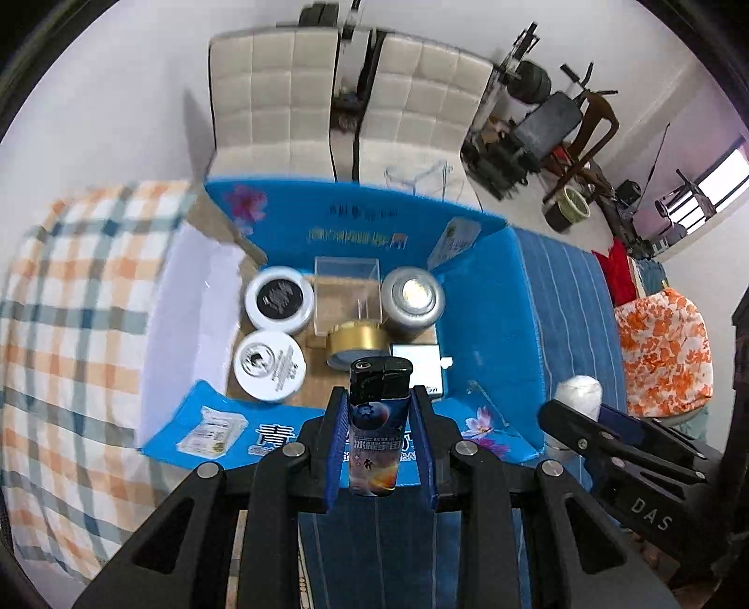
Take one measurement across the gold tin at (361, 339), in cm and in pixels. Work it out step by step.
Actual size ≈ 5.6 cm
Edges: (328, 354), (384, 330)
Size in the image = √((384 - 328)² + (354 - 330)²) = 61 px
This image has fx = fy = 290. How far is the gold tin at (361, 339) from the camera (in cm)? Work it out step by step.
Depth = focal length · actual size / size in the image = 290 · 5.6 / 61 = 26.6 cm
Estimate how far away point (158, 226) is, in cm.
30.2
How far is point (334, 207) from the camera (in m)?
0.264
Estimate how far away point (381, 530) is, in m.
0.249
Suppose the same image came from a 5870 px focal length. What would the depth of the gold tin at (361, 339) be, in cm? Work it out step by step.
Depth = focal length · actual size / size in the image = 5870 · 5.6 / 61 = 538.9 cm
